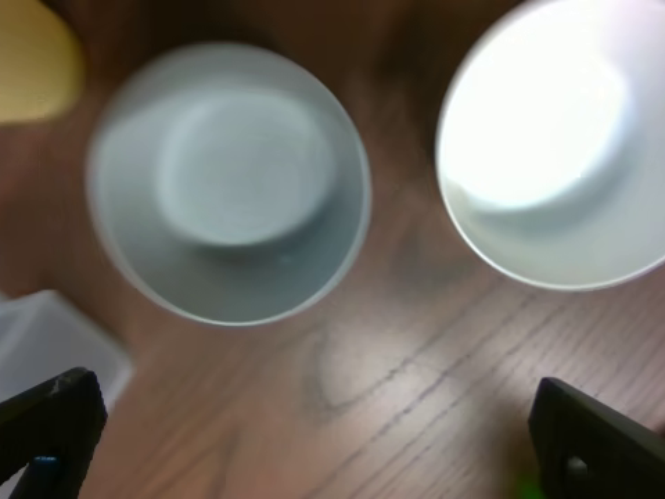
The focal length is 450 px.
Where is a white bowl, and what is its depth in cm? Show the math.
Pixel: (229, 172)
Edges: (229, 45), (229, 323)
Apparent span = 323 − 45 = 278 px
True span ≈ 14.0 cm
Depth = focal length × true span / apparent span = 450 × 14.0 / 278 = 22.7 cm
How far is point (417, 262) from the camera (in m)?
0.239
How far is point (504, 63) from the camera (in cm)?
20.7
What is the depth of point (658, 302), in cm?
23.6
